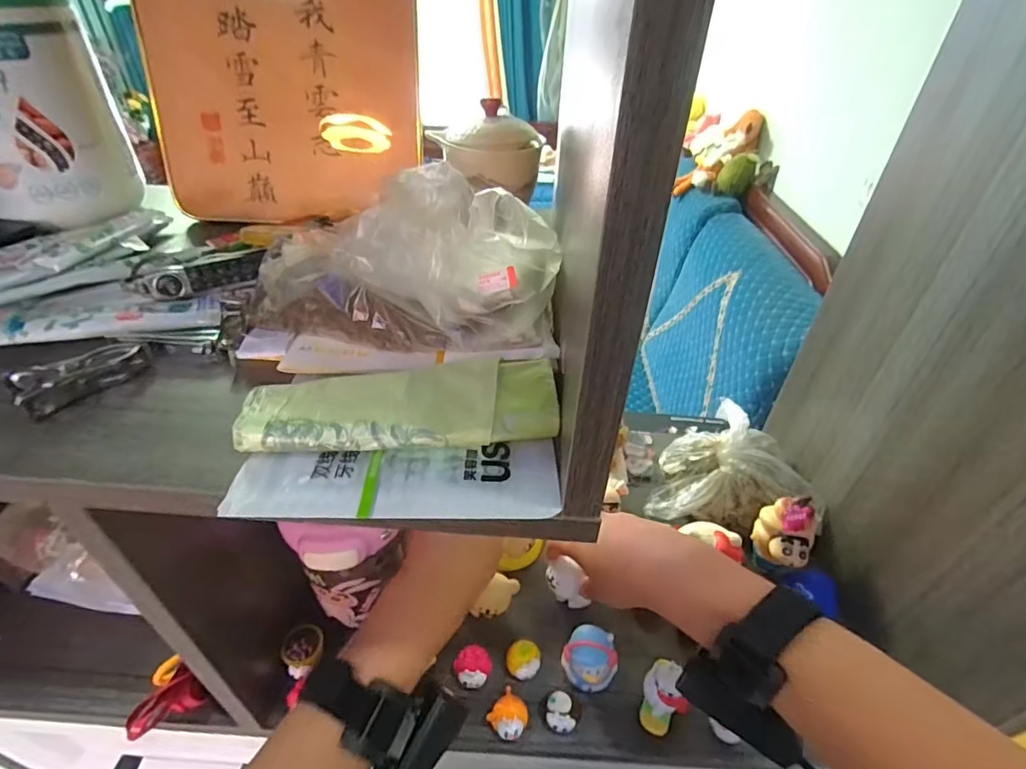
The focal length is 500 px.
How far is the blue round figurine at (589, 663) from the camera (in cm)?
39.6
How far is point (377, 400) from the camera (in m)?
0.214
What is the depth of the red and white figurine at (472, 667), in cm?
40.0
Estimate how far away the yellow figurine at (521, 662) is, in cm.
40.6
